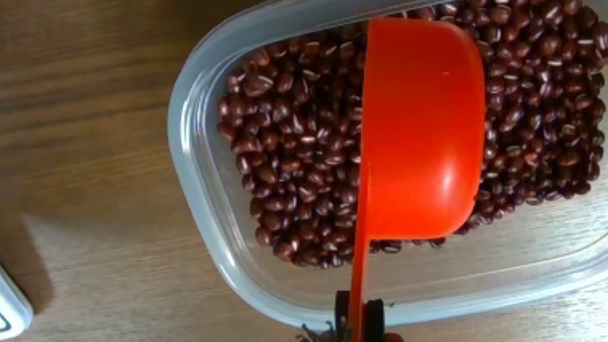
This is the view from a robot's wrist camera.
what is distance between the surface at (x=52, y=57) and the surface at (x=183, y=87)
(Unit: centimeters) 11.5
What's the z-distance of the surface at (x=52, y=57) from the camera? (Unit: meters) 0.247
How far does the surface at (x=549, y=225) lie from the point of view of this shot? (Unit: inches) 9.6
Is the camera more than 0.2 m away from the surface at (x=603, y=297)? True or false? true
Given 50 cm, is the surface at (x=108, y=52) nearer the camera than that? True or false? true
